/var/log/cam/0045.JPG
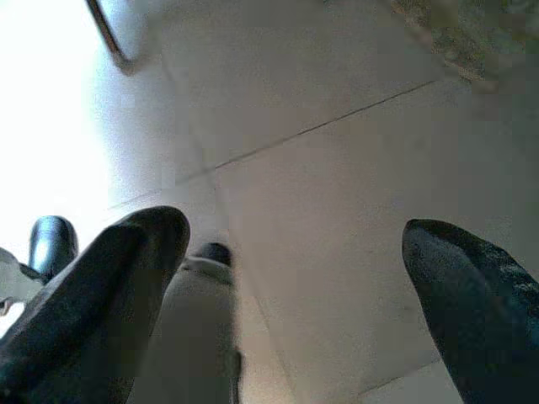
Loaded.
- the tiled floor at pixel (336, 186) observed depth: 63.2 cm
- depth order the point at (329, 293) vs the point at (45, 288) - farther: the point at (329, 293)
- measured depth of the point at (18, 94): 61.5 cm
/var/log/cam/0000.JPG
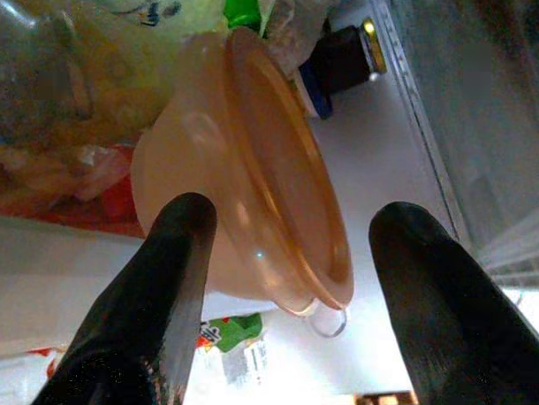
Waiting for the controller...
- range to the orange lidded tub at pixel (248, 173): 10.5 cm
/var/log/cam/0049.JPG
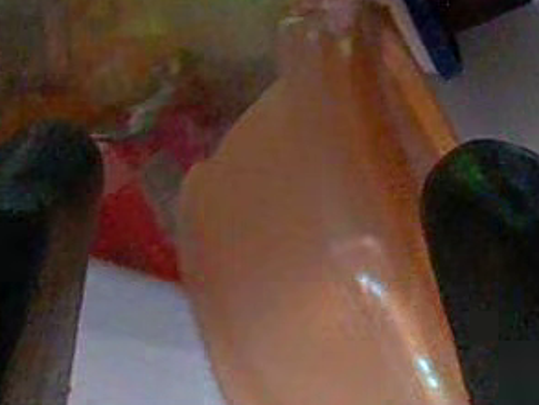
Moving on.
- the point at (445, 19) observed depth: 48.5 cm
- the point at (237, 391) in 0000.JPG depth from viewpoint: 46.2 cm
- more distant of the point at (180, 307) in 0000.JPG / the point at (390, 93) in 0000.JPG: the point at (390, 93) in 0000.JPG
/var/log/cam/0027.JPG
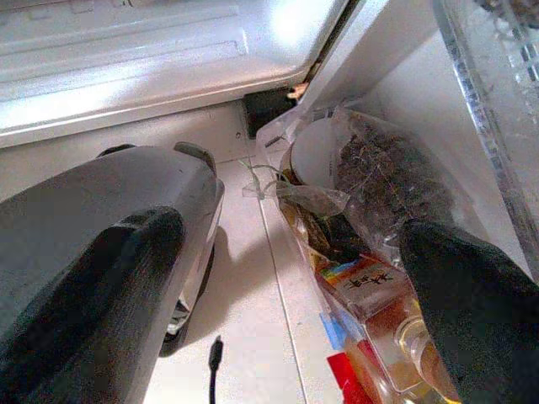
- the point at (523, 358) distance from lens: 6.0 cm
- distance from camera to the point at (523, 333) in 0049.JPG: 7.8 cm
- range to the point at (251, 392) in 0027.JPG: 52.9 cm
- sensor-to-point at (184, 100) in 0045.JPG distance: 63.1 cm
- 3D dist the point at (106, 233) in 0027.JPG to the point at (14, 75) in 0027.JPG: 43.0 cm
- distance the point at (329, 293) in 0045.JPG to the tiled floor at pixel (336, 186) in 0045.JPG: 19.7 cm
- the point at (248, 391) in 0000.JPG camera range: 45.7 cm
